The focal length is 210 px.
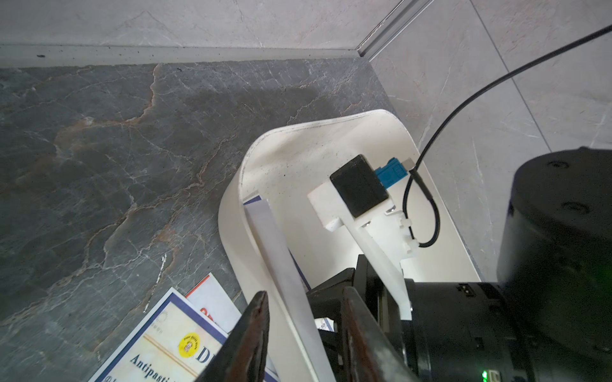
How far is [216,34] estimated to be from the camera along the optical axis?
0.782 feet

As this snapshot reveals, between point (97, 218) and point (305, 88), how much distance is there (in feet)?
0.855

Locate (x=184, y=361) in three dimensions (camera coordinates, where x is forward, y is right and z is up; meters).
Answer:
(0.141, -0.080, -0.111)

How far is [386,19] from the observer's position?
17.13 inches

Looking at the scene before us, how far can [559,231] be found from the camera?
0.077 metres

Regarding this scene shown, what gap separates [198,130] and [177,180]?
49mm

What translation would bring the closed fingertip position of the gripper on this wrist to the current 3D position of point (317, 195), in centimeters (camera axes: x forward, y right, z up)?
(4.4, 0.8, 4.2)

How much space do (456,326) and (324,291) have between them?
0.260 ft

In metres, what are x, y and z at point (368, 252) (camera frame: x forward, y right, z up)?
(0.130, 0.038, -0.040)

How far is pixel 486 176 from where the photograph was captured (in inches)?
18.32

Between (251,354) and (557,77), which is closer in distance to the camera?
(251,354)

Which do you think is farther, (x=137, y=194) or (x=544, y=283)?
(x=137, y=194)

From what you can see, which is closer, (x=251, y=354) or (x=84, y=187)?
(x=251, y=354)

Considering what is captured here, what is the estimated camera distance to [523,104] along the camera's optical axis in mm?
390

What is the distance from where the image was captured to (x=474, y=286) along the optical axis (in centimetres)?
13.3

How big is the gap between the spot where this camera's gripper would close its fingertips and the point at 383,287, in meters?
0.070

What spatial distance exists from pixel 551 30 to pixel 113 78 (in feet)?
1.938

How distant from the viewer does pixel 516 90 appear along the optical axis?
390 millimetres

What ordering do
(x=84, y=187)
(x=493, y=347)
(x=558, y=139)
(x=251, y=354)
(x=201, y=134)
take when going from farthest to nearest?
(x=558, y=139)
(x=201, y=134)
(x=84, y=187)
(x=493, y=347)
(x=251, y=354)

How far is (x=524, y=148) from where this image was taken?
41.1cm

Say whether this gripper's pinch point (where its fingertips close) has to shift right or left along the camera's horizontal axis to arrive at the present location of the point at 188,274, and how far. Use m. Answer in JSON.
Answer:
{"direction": "left", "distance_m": 0.086}

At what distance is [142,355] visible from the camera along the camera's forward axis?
131mm

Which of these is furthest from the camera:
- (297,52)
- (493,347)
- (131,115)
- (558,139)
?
(558,139)

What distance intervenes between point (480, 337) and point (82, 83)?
296mm

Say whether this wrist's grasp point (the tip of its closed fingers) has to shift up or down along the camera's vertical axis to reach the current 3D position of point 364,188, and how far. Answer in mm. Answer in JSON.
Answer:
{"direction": "up", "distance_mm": 47}

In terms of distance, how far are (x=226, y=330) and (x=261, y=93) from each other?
0.223 meters

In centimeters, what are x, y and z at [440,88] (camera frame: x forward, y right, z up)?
(45.8, 28.9, 18.7)
